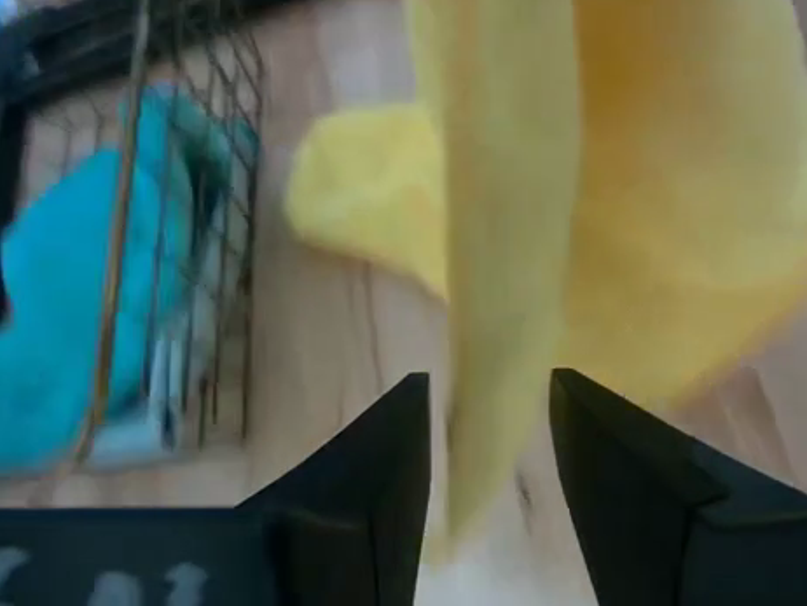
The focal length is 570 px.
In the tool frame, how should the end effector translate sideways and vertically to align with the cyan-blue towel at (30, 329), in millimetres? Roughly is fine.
193 left, 44 down
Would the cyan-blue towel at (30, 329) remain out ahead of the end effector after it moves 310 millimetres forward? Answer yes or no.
No.
